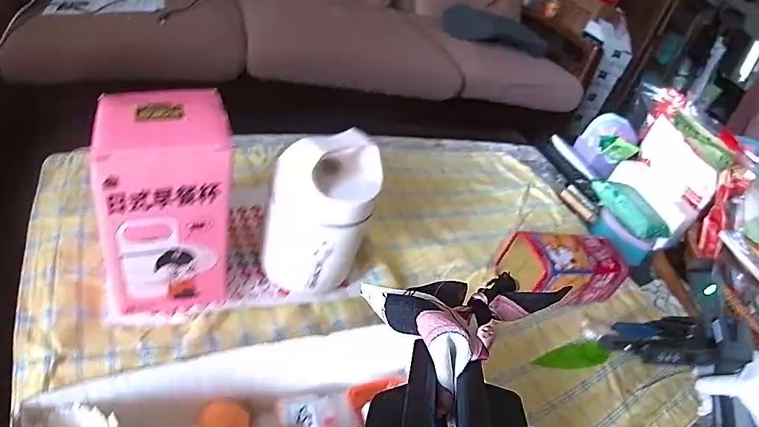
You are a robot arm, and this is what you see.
On the screen, which way vertically is the white open box located at (x=85, y=398) from the pink printed carton located at (x=160, y=203)? Up or down?
down
Answer right or left: where is the white cylindrical appliance located at (x=323, y=217) relative to the white open box located at (x=85, y=398) in the photo?
right
Is the 4.7 centimetres opening of the gripper too small for the white cylindrical appliance located at (x=323, y=217)? Return a boolean.
true
From the camera's point of view, does the white cylindrical appliance located at (x=323, y=217) need to move closer or farther to get to the white open box located at (x=85, y=398)?
closer
